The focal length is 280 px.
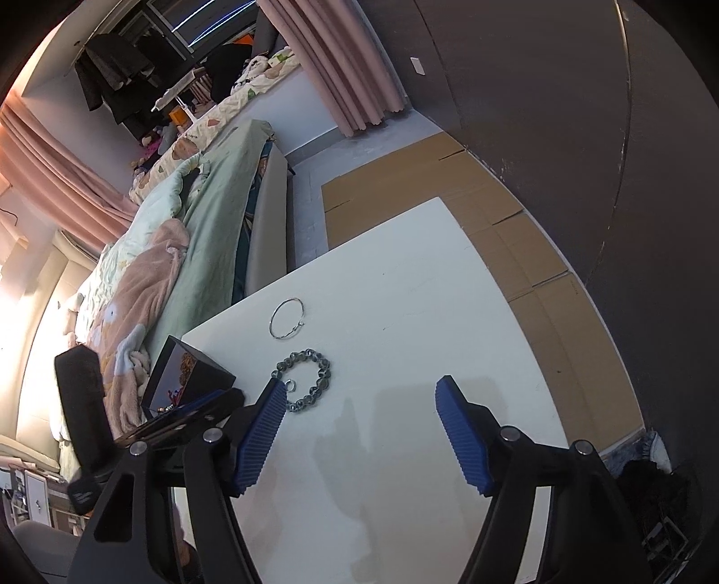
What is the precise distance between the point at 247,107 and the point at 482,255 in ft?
4.948

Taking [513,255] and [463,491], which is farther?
[513,255]

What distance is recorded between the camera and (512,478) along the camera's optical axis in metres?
0.051

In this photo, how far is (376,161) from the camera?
1206mm

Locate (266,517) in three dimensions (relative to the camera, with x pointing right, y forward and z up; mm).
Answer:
(-89, 200, -202)

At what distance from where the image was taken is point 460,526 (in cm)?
13.8

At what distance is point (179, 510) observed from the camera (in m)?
0.237

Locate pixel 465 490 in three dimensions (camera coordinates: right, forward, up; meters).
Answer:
(0.074, 0.151, -0.126)

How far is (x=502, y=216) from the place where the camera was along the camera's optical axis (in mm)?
754

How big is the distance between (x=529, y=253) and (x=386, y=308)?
630 mm

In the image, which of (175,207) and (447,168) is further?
(447,168)

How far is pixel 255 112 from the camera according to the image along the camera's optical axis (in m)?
1.240

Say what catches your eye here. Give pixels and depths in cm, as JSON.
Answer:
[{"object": "black box", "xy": [175, 378], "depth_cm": 31.9}]

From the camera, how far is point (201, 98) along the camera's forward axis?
1503 millimetres

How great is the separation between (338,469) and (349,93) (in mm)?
1595

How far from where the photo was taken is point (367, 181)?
1149 millimetres

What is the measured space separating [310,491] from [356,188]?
46.61 inches

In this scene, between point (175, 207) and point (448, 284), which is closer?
point (448, 284)
